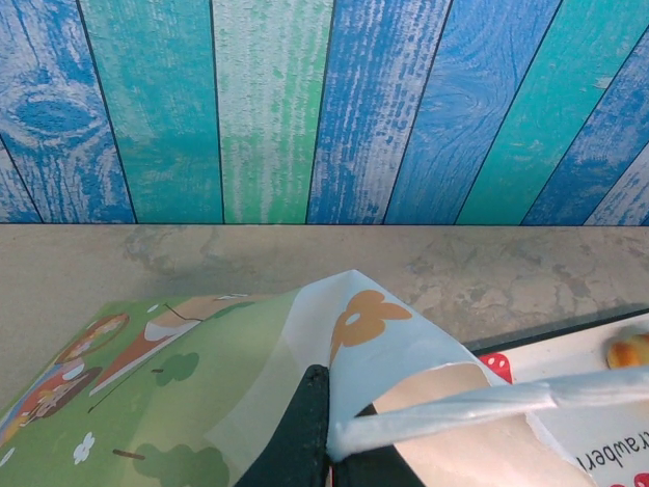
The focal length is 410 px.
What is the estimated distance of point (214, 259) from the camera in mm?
411

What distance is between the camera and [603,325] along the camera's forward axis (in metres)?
0.398

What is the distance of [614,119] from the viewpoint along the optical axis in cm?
42.7

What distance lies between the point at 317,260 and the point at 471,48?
24.6cm

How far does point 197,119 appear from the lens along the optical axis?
0.375 metres

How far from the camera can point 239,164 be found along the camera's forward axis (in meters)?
0.414

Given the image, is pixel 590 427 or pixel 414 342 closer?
pixel 414 342

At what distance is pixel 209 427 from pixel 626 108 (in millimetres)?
499

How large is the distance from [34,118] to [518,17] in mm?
427

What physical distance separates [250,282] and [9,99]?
257mm

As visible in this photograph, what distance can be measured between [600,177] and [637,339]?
0.688 feet

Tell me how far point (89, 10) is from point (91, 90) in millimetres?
65

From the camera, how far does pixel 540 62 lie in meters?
0.372

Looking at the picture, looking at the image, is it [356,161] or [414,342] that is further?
[356,161]

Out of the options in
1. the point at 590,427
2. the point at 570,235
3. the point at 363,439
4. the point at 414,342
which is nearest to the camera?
the point at 363,439

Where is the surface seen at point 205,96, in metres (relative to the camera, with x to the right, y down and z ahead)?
(-0.106, -0.131, 0.359)

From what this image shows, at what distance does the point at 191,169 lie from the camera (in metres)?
0.412

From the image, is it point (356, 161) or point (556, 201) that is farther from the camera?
point (556, 201)

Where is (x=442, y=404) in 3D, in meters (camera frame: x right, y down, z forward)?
(0.020, 0.027, 0.068)

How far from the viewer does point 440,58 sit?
0.360 m

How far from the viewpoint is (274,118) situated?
15.07 inches

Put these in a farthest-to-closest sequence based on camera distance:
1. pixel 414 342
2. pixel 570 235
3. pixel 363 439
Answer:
pixel 570 235 > pixel 414 342 > pixel 363 439

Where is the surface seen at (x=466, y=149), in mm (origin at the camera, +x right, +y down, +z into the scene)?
(153, -101, 433)
